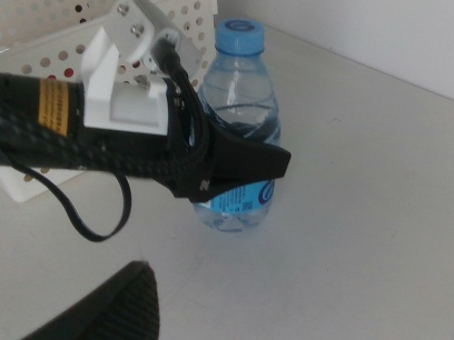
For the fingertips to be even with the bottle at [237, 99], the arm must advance 21.3 cm.
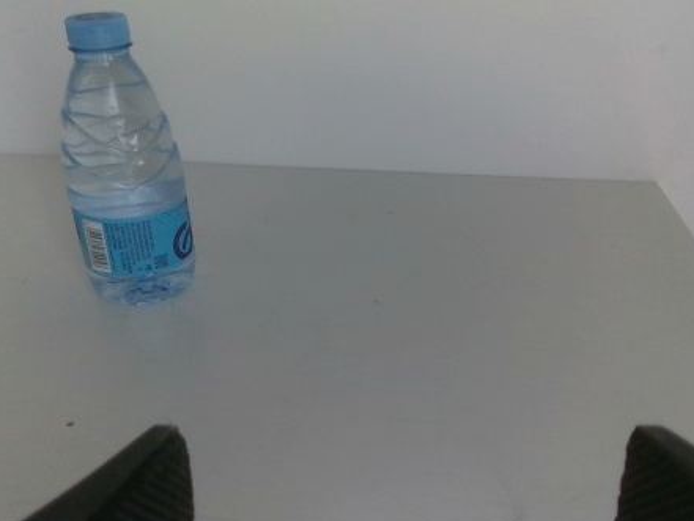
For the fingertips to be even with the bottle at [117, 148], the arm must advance 28.7 cm.
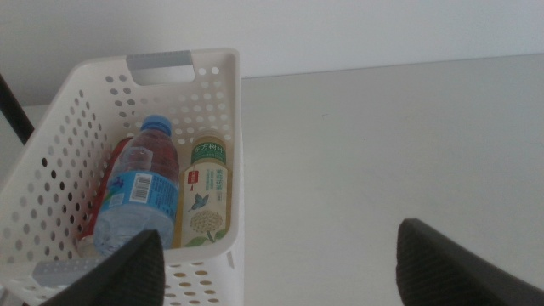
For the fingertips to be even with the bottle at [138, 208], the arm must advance 18.1 cm.
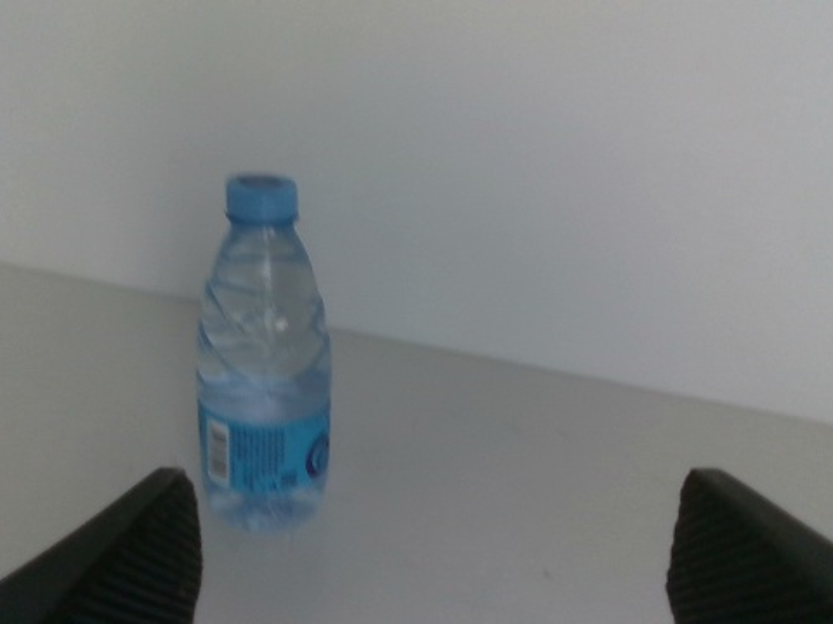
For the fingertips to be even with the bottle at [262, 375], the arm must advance 22.5 cm.
